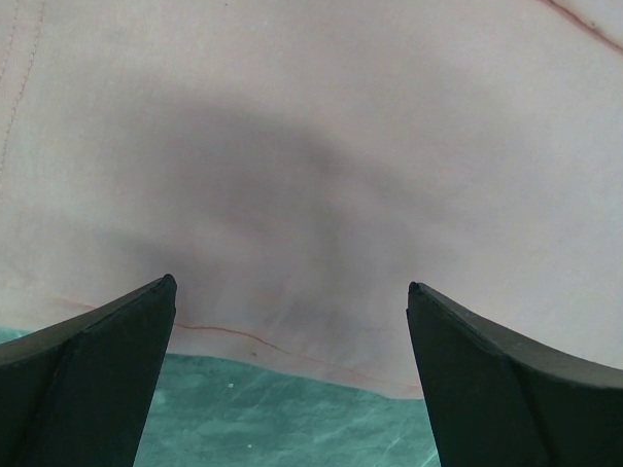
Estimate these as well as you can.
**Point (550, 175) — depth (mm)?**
218

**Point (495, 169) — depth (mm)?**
206

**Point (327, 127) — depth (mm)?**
175

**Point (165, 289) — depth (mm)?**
139

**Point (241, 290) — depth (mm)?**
188

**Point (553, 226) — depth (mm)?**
230

